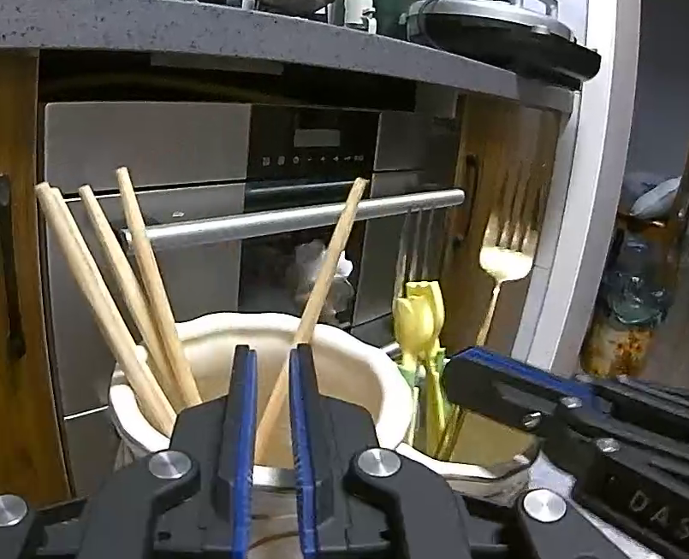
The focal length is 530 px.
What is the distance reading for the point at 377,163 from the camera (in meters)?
0.64

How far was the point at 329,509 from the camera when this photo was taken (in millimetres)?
74

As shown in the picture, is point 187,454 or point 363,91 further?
point 363,91

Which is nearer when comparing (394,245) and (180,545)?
(180,545)

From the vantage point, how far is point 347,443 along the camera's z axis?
9.1 centimetres

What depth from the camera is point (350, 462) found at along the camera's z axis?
0.271 feet

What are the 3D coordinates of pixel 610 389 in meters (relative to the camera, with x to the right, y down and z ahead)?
(0.102, 0.043, 0.179)

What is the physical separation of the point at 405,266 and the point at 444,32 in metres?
0.43

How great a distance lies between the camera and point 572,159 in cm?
105.4

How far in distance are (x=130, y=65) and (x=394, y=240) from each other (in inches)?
16.58

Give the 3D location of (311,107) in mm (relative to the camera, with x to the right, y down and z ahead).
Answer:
(-33, -182, 537)

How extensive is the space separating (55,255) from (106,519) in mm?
376

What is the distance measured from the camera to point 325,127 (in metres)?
0.56

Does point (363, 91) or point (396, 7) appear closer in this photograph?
point (363, 91)

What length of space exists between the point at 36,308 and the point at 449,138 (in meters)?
0.60

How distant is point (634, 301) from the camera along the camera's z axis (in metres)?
1.41

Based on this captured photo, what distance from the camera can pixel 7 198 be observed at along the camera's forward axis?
322 millimetres
